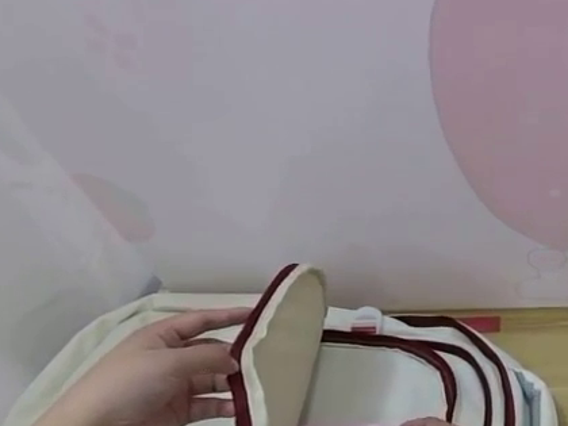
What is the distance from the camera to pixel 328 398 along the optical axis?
2.033 feet

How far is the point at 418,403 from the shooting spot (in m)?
0.584

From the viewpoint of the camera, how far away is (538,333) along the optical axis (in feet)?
2.145

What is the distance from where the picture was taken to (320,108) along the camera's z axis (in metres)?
0.571

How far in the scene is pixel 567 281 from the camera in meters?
0.630

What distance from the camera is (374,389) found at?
60.9 cm

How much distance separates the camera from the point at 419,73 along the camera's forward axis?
1.653ft

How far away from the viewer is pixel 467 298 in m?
0.685

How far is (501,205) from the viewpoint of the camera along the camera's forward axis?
1.881 ft
